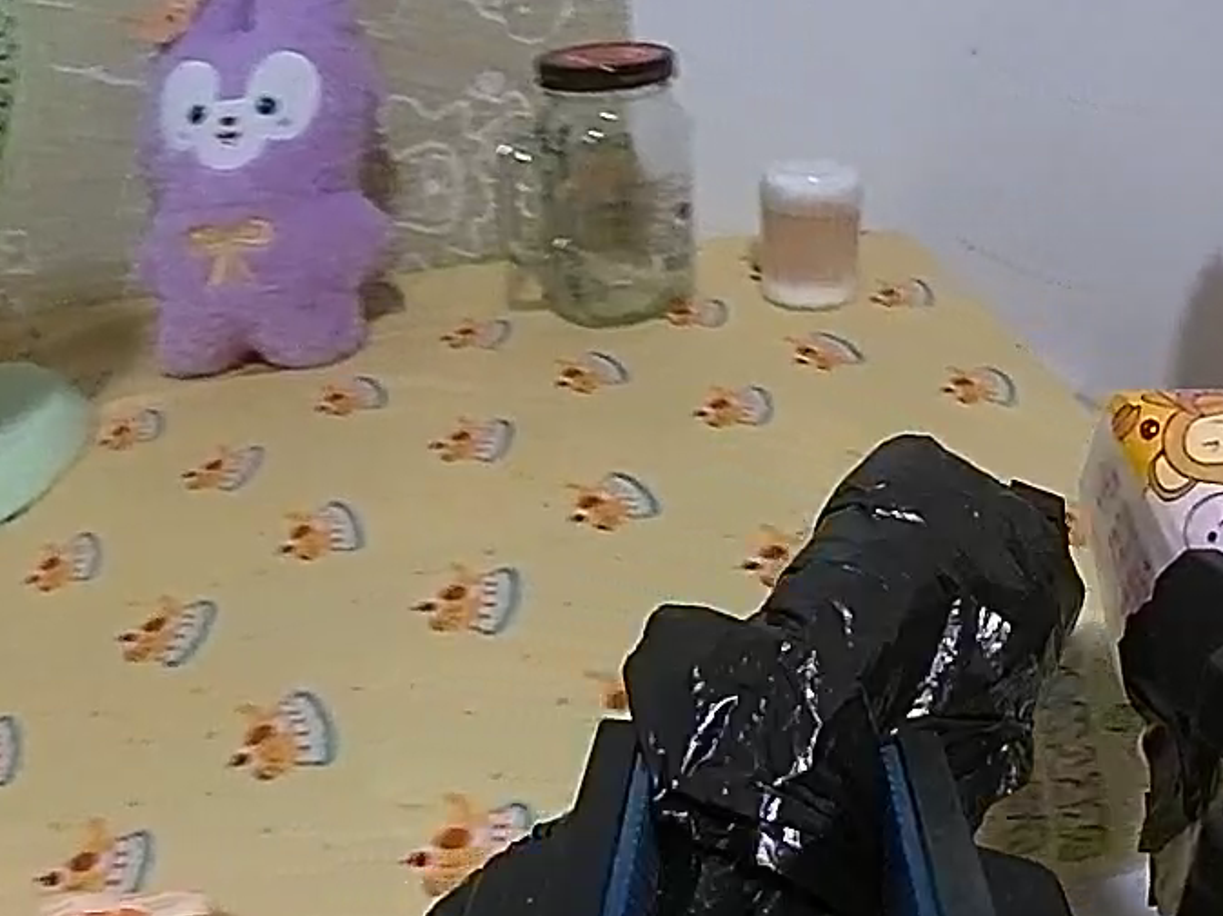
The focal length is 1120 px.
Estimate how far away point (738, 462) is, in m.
0.463
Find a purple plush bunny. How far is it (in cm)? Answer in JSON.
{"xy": [266, 180], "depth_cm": 50.4}
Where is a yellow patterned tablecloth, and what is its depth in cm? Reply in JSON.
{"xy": [311, 544], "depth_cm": 41.2}
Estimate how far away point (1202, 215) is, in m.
0.796
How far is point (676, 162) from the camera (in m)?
0.556
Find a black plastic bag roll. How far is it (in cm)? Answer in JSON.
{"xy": [838, 762], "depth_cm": 10.8}
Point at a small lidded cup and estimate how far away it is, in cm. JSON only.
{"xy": [811, 235], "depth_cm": 58.4}
